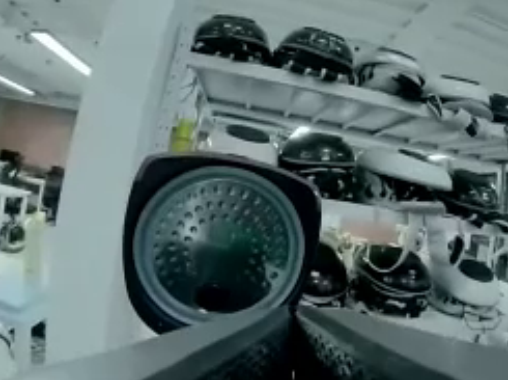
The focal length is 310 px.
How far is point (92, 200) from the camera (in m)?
0.859
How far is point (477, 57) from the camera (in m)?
2.564
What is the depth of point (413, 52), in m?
2.390
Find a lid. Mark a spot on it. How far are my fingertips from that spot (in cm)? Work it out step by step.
Where the fingertips would meet: pixel (308, 304), depth ~ 11.0 cm
Lid: pixel (220, 241), depth ~ 42.1 cm
Ahead = object depth - fingertip depth = 42.1 - 11.0 = 31.1 cm
Right of the fingertips ~ -9.9 cm
Down from the fingertips ~ 5.9 cm
Straight-line distance = sqrt(ahead**2 + right**2 + down**2) = sqrt(31.1**2 + (-9.9)**2 + 5.9**2) = 33.2 cm
